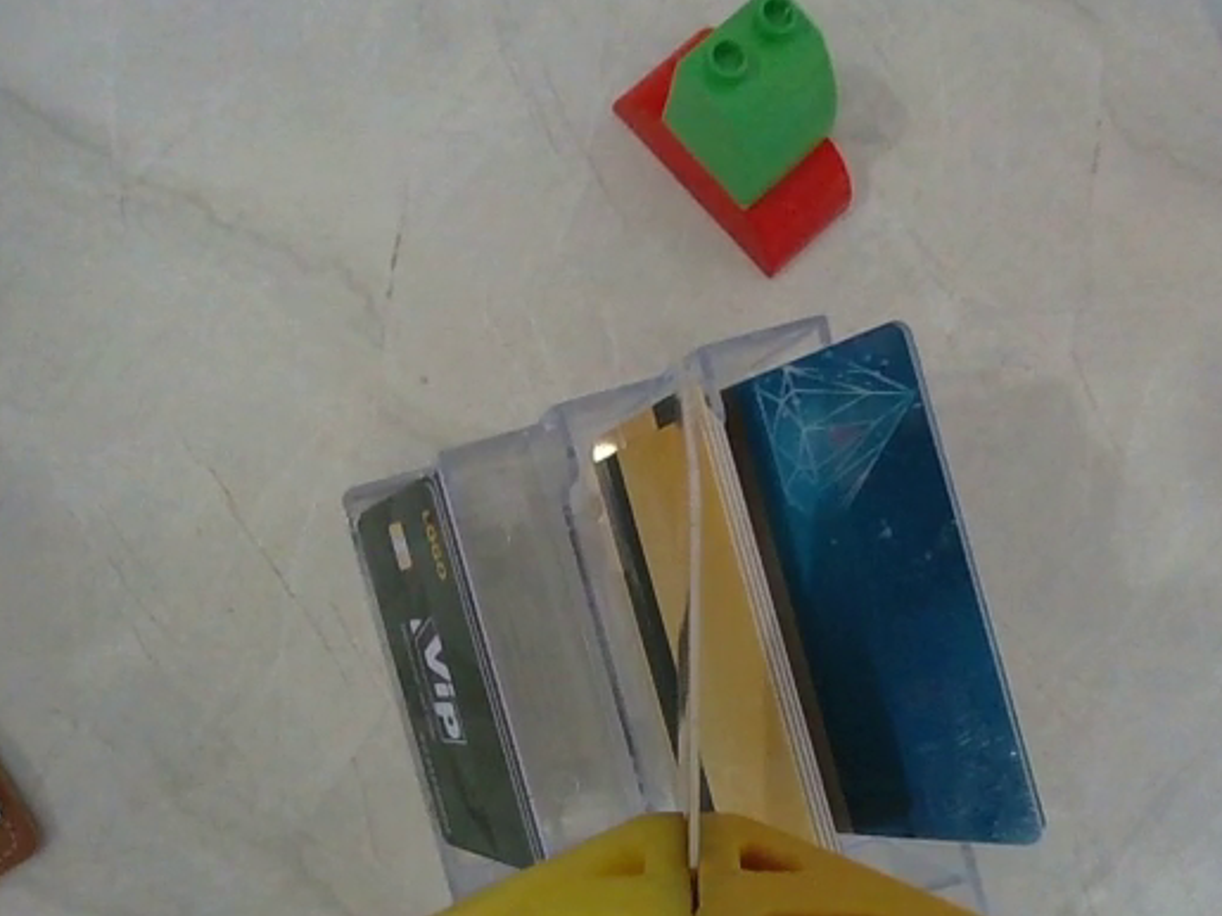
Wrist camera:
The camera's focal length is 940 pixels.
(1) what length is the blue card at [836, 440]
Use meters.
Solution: ~0.083 meters
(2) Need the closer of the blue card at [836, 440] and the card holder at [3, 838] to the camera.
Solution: The blue card
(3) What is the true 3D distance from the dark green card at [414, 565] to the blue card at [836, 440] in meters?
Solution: ~0.105 meters
